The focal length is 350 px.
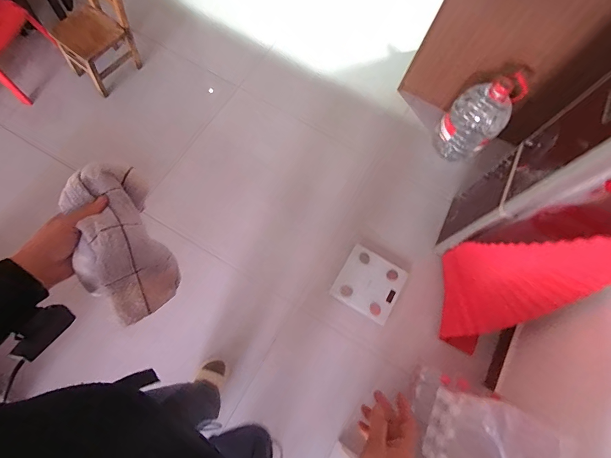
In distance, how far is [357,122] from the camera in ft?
6.98

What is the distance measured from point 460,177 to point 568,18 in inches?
28.70

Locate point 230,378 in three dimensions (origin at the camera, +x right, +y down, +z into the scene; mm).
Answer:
(-297, 584, 1370)

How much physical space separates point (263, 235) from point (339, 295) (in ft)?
1.37

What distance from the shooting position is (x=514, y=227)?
121.4cm

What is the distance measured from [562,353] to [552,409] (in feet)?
0.59

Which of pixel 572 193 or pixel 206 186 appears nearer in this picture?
pixel 572 193

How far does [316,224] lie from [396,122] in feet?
2.55

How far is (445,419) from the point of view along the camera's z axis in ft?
3.60

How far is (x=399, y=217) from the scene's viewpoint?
1691mm

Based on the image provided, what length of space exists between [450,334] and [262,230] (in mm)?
897

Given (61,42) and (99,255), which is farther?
(61,42)

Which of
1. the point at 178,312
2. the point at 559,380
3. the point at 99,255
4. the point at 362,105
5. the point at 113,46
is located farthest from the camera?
the point at 362,105

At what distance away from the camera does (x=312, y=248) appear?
157.5 centimetres

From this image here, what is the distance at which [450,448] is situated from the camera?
1.06 m

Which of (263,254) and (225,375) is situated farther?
(263,254)

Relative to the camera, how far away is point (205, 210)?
5.154 feet

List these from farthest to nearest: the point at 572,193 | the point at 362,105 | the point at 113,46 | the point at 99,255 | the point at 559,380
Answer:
the point at 362,105, the point at 113,46, the point at 559,380, the point at 572,193, the point at 99,255

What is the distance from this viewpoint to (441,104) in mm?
1877

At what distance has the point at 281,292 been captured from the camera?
1.50 meters

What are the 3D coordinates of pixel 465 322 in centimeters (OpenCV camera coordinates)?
(64.9, 38.1, 148.2)

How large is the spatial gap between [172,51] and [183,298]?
1467 millimetres

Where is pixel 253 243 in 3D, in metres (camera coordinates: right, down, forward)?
(-0.234, 0.064, 1.547)
